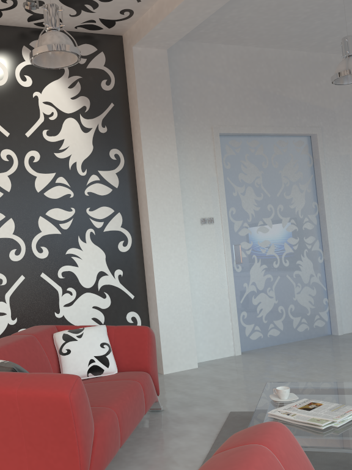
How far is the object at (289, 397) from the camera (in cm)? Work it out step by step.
Edge pixels: (269, 397), (298, 397)
Physical size ≈ 16.9 cm
Size in pixels = 298 - 269 = 29 px
Focal length ≈ 540 px
Distance = focal length * physical size / size in pixels = 540 * 16.9 / 29 = 314.7 cm
